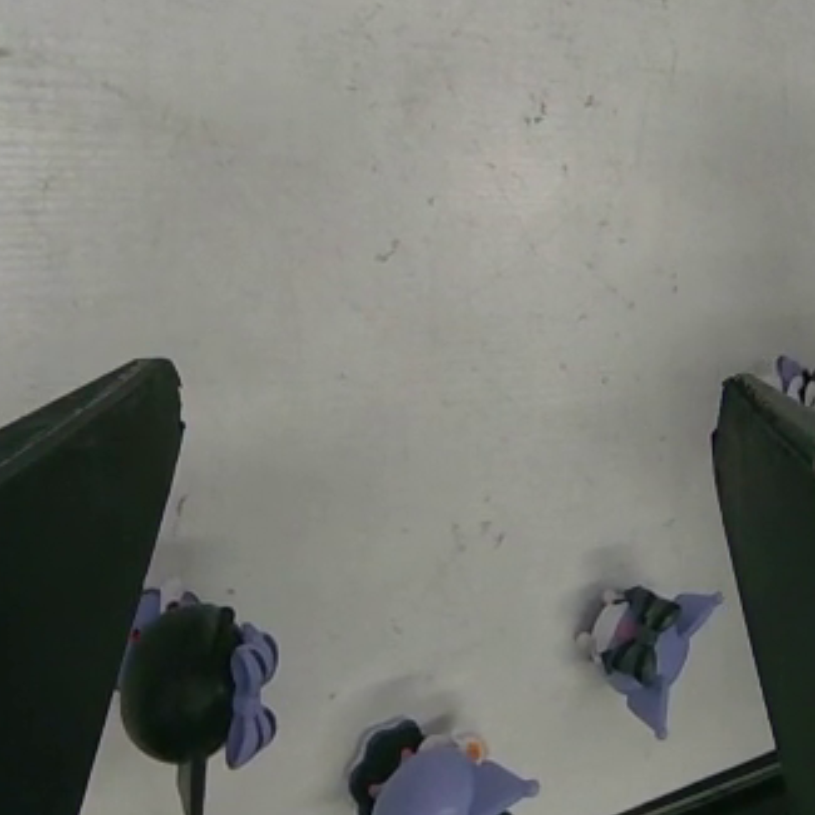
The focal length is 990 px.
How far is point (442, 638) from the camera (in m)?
0.333
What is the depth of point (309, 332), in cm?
30.8
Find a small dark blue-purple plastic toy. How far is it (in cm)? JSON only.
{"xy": [640, 635], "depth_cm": 33.6}
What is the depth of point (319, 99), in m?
0.311
